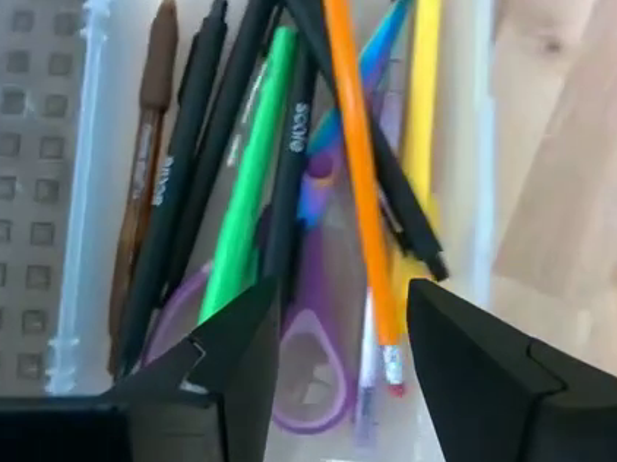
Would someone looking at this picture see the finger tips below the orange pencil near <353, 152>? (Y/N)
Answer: Y.
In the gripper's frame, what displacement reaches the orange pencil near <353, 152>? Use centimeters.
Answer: The TCP reaches the orange pencil near <353, 152> after a tool-frame translation of 0.7 centimeters to the right, 2.0 centimeters up and 6.3 centimeters forward.
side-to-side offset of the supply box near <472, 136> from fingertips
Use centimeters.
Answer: Roughly 5.9 centimeters to the right for the supply box near <472, 136>.
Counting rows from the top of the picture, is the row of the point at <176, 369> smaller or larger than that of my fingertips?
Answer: The row number is larger for the point at <176, 369>.
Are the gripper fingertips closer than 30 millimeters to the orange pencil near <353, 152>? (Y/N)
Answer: N
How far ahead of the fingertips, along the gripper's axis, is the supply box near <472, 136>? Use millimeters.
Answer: Looks like 95 millimeters.
